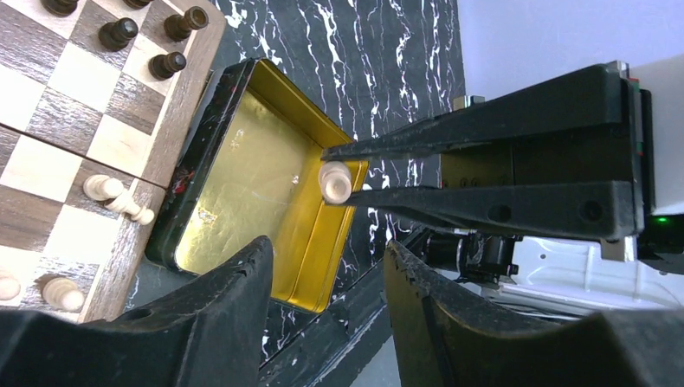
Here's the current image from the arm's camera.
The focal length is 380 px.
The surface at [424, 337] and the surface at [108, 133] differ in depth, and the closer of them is the surface at [424, 337].
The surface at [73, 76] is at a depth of 21.0 cm.
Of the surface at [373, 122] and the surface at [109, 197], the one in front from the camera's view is the surface at [109, 197].
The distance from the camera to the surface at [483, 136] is 16.1 cm.
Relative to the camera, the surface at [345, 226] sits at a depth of 37.9 cm.
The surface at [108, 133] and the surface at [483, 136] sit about 21.4 cm from each other.
